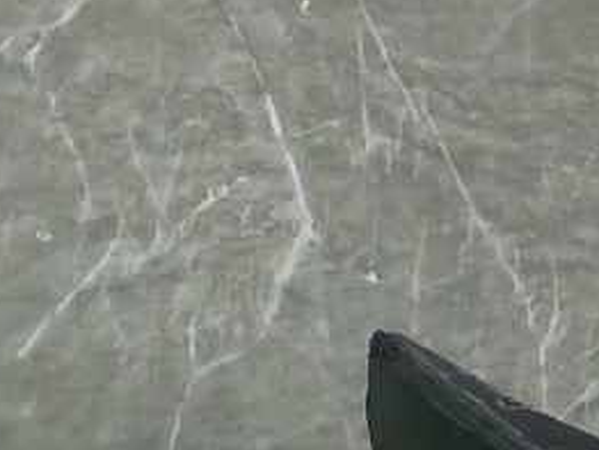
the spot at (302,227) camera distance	498mm.
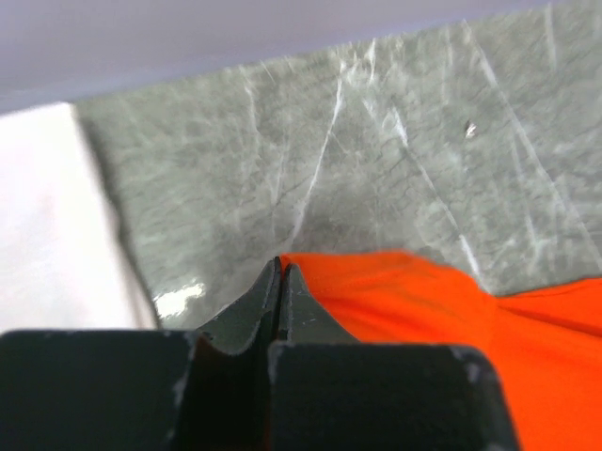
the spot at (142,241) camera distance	232mm.
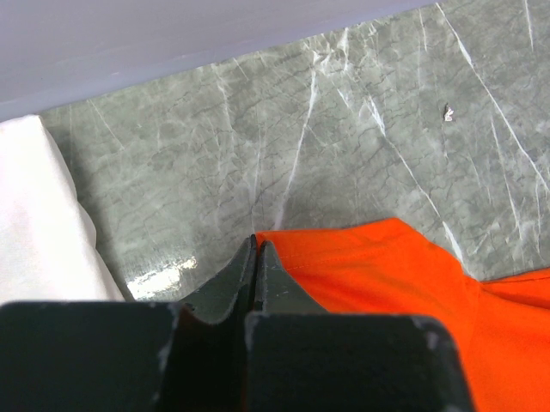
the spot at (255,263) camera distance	114mm.
